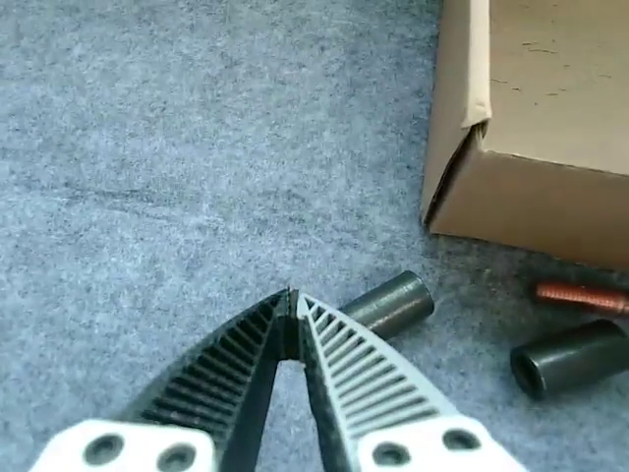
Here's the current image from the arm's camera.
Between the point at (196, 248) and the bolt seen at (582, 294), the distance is 0.14 metres.
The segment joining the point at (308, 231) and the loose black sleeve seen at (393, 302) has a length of 0.05 metres.
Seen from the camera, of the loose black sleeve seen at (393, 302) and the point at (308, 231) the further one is the point at (308, 231).
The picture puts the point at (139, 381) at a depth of 0.15 metres.
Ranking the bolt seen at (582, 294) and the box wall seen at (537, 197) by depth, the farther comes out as the bolt.
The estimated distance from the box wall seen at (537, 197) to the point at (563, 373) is 0.06 metres.
